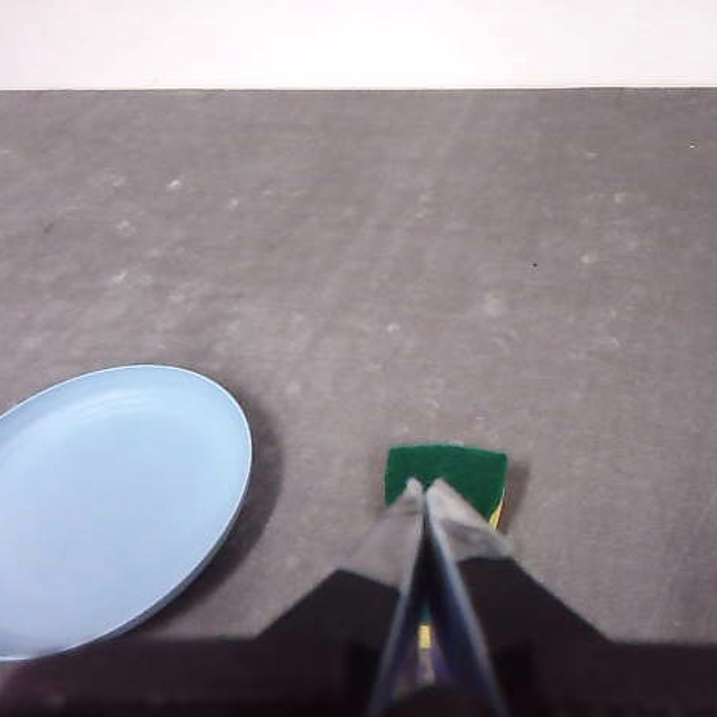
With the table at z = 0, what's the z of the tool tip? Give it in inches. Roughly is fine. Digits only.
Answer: 9
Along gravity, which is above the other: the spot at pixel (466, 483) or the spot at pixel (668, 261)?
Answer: spot at pixel (466, 483)
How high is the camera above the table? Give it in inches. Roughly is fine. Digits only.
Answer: 13
